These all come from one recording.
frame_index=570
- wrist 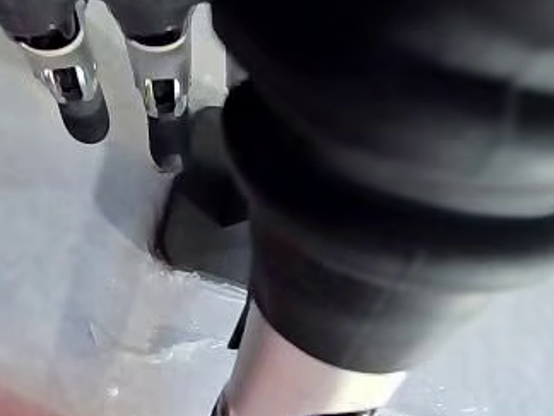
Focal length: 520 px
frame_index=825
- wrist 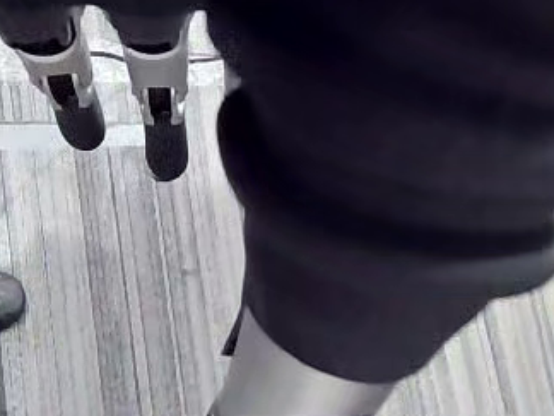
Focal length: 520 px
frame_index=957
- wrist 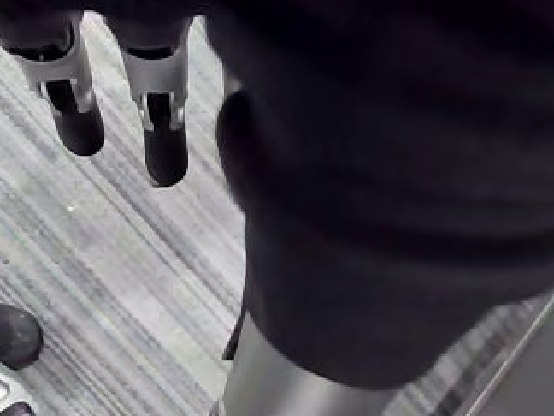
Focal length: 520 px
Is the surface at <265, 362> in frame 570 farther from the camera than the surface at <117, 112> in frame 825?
no
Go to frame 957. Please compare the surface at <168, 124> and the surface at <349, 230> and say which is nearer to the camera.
the surface at <349, 230>
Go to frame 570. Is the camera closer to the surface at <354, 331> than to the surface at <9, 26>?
yes
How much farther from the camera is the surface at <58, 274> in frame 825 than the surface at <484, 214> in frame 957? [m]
0.504 m
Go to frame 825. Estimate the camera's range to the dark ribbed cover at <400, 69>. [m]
about 0.056 m
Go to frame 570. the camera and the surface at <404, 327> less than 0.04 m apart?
no
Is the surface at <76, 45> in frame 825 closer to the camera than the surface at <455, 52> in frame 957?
no
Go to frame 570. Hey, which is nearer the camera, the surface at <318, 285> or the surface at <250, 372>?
the surface at <318, 285>
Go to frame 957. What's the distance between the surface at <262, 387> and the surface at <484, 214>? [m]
about 0.048 m
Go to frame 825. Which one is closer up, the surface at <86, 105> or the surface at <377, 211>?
the surface at <377, 211>
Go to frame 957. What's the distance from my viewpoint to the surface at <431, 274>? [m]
about 0.066 m
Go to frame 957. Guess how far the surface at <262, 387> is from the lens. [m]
about 0.087 m
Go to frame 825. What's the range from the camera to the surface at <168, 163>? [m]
about 0.203 m
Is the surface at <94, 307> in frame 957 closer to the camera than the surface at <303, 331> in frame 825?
no
